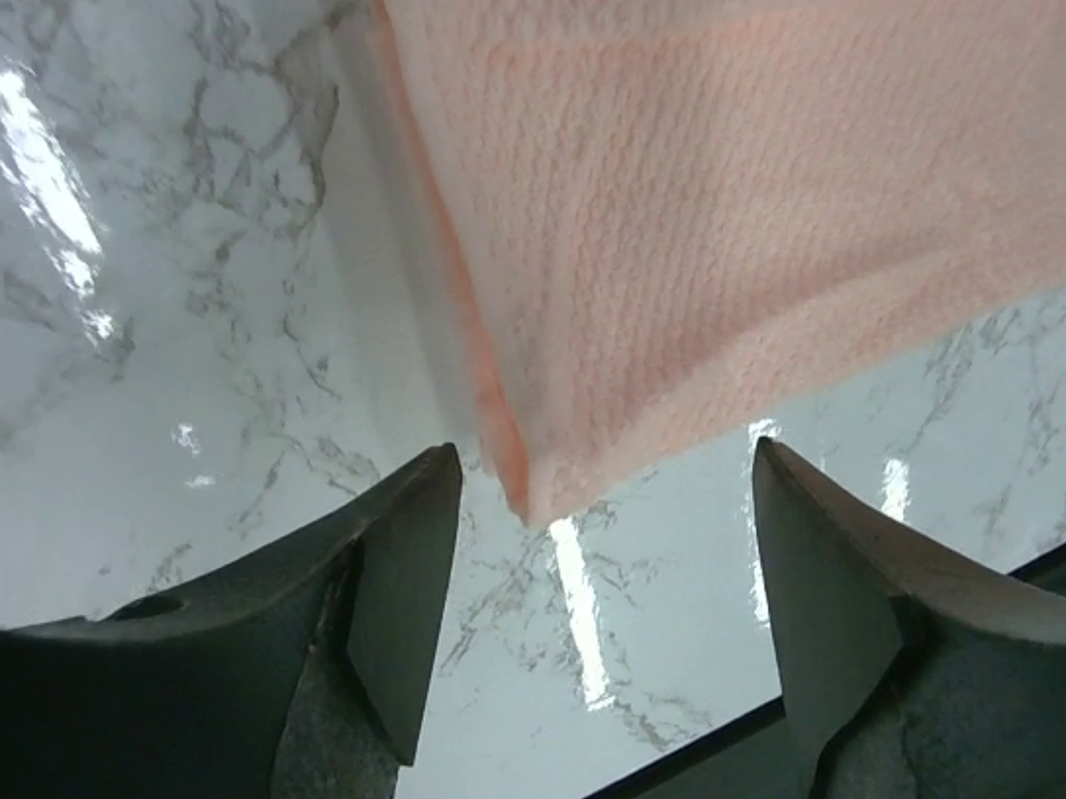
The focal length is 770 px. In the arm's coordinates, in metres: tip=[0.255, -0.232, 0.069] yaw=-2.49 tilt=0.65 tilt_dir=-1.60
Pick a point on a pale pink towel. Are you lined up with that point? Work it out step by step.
Pale pink towel: pixel (741, 143)
Going straight down, the gripper lands at: (551, 409)
Error right in the image ≈ 0.059 m
Error up in the image ≈ 0.052 m
Image right, in the arm's axes = (cos(yaw), sin(yaw)) = (cos(-2.49), sin(-2.49)) = (-0.795, -0.606)
Image up, in the arm's axes = (-sin(yaw), cos(yaw)) = (0.606, -0.795)
Move = error right * image right + error up * image up = 0.059 * (-0.795, -0.606) + 0.052 * (0.606, -0.795) = (-0.015, -0.077) m
Goal = tip + move = (0.255, -0.232) + (-0.015, -0.077) = (0.240, -0.309) m
Distance to move = sqrt((-0.015)^2 + (-0.077)^2) = 0.078 m
Lined up (within 0.02 m)? 0.078 >= 0.02, so no
